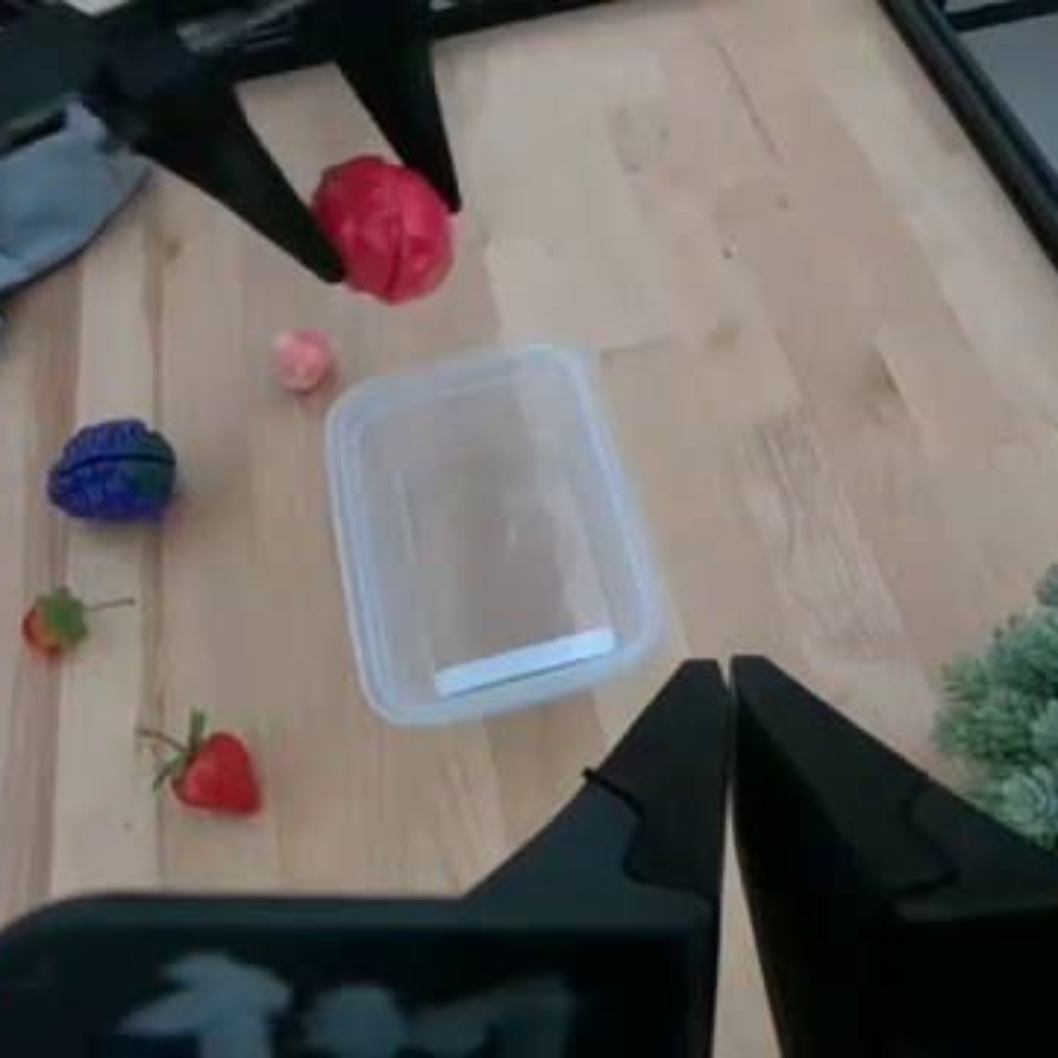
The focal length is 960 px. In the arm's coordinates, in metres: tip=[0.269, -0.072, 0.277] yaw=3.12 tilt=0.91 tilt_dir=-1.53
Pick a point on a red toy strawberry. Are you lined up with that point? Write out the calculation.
Red toy strawberry: pixel (207, 777)
Going straight down, the gripper lands at: (714, 988)
Offset right in the picture: about -0.200 m
Offset up in the picture: about 0.075 m
Picture right, in the arm's axes = (cos(yaw), sin(yaw)) = (cos(3.12), sin(3.12)) = (-1.000, 0.022)
Picture up, in the arm's axes = (-sin(yaw), cos(yaw)) = (-0.022, -1.000)
Move = offset right * picture right + offset up * picture up = -0.200 * (-1.000, 0.022) + 0.075 * (-0.022, -1.000) = (0.198, -0.079) m
Goal = tip + move = (0.269, -0.072) + (0.198, -0.079) = (0.467, -0.151) m
Length of the move = sqrt(0.198^2 + (-0.079)^2) = 0.213 m
Lined up (within 0.02 m)? 0.213 >= 0.02, so no
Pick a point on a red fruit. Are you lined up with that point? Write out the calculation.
Red fruit: pixel (377, 207)
Going straight down, the gripper lands at: (714, 988)
Offset right in the picture: about -0.100 m
Offset up in the picture: about 0.208 m
Picture right, in the arm's axes = (cos(yaw), sin(yaw)) = (cos(3.12), sin(3.12)) = (-1.000, 0.022)
Picture up, in the arm's axes = (-sin(yaw), cos(yaw)) = (-0.022, -1.000)
Move = offset right * picture right + offset up * picture up = -0.100 * (-1.000, 0.022) + 0.208 * (-0.022, -1.000) = (0.095, -0.210) m
Goal = tip + move = (0.269, -0.072) + (0.095, -0.210) = (0.364, -0.282) m
Length of the move = sqrt(0.095^2 + (-0.210)^2) = 0.230 m
Lined up (within 0.02 m)? 0.230 >= 0.02, so no
